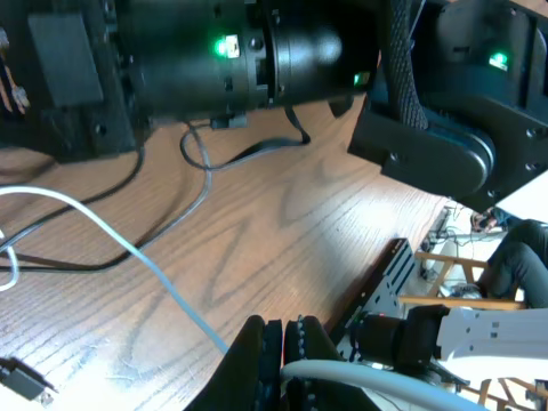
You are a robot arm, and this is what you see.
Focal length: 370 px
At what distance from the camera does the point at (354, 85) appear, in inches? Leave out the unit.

6.1

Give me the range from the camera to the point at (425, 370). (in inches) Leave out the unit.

16.0

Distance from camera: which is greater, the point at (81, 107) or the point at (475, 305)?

point at (475, 305)

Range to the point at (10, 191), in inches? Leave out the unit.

10.8

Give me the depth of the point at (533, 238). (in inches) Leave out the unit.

65.4

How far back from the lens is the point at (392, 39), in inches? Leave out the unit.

4.8

